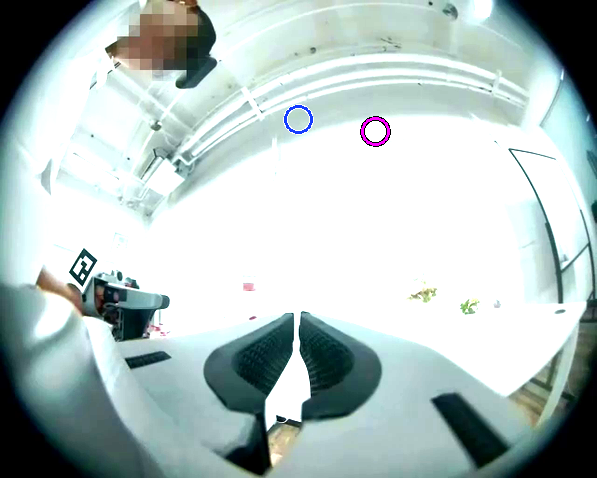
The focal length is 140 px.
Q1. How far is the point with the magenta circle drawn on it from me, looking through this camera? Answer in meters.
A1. approximately 1.110 m

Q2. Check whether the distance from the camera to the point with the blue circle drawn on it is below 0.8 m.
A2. no

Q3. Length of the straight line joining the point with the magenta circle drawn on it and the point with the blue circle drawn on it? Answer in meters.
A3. approximately 1.048 m

